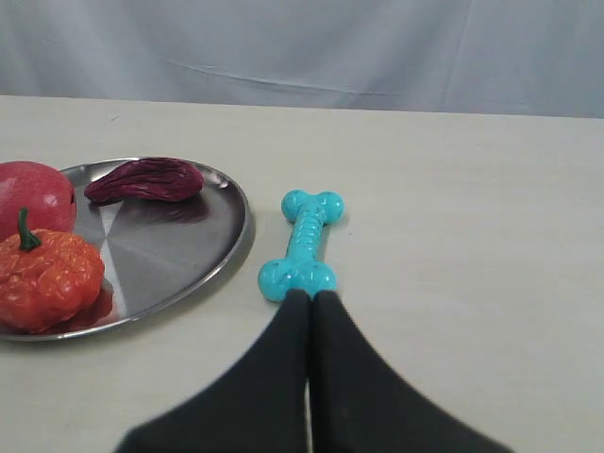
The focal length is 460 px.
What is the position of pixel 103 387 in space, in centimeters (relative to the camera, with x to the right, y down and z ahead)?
(-12.9, 11.7, 30.6)

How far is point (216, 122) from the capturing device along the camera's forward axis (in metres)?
0.657

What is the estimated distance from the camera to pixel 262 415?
6.3 centimetres

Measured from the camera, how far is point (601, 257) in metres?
0.401

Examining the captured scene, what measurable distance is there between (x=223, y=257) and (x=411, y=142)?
306 mm

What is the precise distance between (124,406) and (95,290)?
94 millimetres

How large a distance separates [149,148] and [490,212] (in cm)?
40.8

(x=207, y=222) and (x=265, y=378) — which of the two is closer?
(x=265, y=378)

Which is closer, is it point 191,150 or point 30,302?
point 30,302

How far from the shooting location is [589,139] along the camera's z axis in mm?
581

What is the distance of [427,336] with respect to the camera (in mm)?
334

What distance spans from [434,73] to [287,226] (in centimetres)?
63.3

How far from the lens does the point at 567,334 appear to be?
1.092 feet

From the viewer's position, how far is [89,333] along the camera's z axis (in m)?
0.327

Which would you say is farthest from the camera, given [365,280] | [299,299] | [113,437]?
[365,280]

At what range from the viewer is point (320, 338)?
93mm

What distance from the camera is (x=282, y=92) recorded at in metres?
1.037

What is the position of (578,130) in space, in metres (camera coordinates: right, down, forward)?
(0.356, -0.099, 0.602)

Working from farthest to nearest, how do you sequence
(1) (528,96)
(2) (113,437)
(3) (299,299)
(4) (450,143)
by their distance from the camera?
1. (1) (528,96)
2. (4) (450,143)
3. (2) (113,437)
4. (3) (299,299)

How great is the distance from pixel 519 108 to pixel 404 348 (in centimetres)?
76.1

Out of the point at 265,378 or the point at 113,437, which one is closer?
the point at 265,378

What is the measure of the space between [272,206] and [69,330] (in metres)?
0.214

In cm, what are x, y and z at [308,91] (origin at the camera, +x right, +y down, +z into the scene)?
(1.6, -25.9, 102.9)
